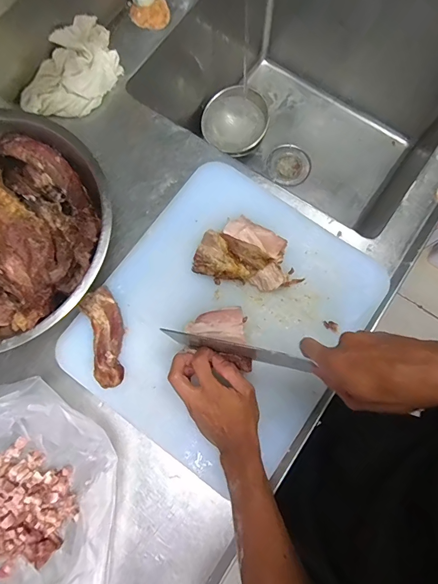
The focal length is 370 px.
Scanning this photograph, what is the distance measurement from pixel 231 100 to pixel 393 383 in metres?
0.86

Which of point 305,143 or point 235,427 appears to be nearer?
point 235,427

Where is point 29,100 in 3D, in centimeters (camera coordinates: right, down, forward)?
(-30.9, -31.3, 61.0)

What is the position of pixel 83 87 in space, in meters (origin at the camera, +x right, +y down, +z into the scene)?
(-0.229, -0.344, 0.629)

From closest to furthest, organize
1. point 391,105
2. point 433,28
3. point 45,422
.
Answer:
point 45,422, point 433,28, point 391,105

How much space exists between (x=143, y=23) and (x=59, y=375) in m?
0.64

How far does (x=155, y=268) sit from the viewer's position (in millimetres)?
563

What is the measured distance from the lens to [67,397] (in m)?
0.54

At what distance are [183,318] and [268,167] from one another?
64.4cm

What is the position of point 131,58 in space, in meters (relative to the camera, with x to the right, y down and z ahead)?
(-0.160, -0.428, 0.683)

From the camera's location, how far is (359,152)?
1.02 meters

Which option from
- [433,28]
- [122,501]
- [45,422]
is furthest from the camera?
[433,28]

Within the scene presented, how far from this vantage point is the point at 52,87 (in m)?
0.62

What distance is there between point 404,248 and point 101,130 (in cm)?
53.5

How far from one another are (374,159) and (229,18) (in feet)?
1.74

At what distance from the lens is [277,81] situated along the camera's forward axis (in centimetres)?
107.3

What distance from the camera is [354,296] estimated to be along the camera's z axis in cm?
54.3

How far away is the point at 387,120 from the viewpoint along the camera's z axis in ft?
3.38

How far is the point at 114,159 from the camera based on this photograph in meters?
0.62

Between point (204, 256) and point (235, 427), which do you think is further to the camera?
point (204, 256)

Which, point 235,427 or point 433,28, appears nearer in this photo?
point 235,427

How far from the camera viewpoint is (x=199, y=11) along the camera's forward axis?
978 millimetres

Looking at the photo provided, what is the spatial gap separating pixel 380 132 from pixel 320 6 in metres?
0.34
